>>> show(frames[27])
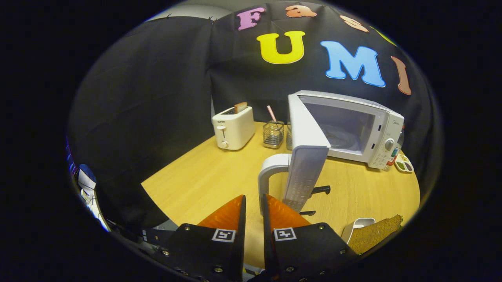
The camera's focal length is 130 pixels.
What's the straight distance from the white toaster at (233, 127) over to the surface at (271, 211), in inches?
The distance from the white toaster at (233, 127) to the surface at (271, 211) is 15.9 inches.
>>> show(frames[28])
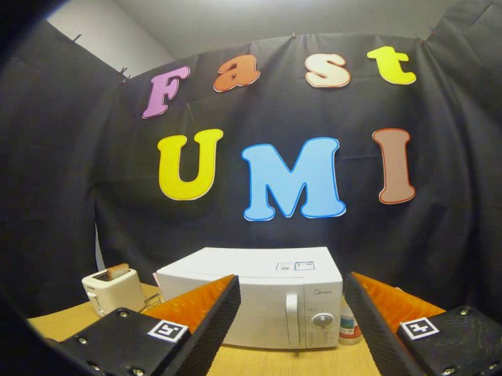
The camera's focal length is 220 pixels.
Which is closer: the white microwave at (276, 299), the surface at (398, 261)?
Between the surface at (398, 261) and the white microwave at (276, 299), the nearer to the camera turns out to be the white microwave at (276, 299).
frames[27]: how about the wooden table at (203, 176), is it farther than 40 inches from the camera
Nope
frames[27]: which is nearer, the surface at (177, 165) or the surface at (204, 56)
When the surface at (177, 165) and the surface at (204, 56) are compared by distance to the camera, the closer is the surface at (177, 165).
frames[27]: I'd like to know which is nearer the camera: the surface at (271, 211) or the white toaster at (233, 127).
In the depth comparison of the surface at (271, 211) and the white toaster at (233, 127), the closer one is the surface at (271, 211).
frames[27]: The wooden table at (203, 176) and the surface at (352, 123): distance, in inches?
The actual distance between the wooden table at (203, 176) and the surface at (352, 123) is close to 25.8 inches.
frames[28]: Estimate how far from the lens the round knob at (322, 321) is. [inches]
The camera is separated from the round knob at (322, 321) by 13.0 inches.
